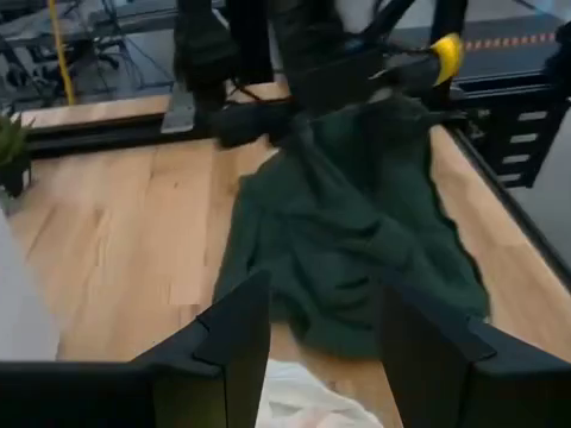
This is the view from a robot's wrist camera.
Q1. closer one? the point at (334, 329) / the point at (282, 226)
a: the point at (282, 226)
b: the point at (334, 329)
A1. b

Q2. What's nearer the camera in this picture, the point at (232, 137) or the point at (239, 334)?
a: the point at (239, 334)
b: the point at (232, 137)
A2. a

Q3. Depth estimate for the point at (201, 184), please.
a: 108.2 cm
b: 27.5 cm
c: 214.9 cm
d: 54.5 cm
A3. d

